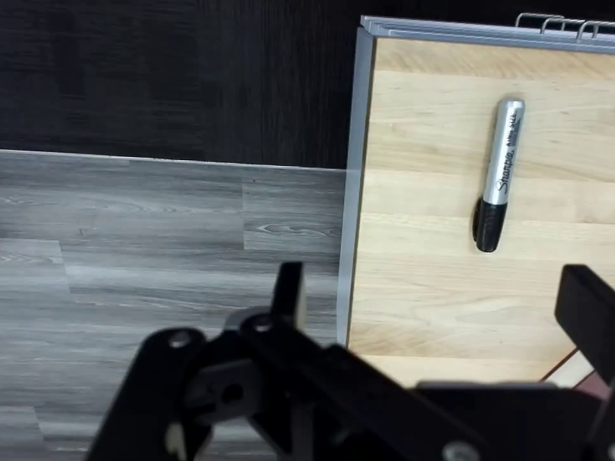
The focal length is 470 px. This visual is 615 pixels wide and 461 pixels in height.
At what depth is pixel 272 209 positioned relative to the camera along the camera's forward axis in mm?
1365

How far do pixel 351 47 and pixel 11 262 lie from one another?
1.164 meters

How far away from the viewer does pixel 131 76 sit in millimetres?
1216

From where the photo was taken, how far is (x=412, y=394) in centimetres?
8.3

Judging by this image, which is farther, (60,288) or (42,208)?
(60,288)

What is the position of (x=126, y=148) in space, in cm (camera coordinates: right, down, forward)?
(-48.0, -22.0, 130.0)

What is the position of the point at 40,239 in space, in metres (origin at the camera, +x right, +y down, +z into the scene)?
(-0.769, 0.025, 1.430)

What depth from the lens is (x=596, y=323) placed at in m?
0.130

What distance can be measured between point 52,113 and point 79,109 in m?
0.069

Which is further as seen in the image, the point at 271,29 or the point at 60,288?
the point at 60,288

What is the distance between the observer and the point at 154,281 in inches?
58.47

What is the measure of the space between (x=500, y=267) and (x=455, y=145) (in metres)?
0.138

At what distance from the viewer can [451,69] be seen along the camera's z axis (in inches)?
14.81

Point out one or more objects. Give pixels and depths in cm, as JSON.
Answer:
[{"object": "black marker", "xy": [498, 176], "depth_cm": 39.2}, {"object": "tabletop", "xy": [605, 210], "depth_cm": 42.2}]

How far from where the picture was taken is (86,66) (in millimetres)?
1208

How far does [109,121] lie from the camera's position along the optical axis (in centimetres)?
126.9

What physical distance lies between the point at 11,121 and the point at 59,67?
204mm

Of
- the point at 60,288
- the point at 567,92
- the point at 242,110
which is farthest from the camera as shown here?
the point at 60,288
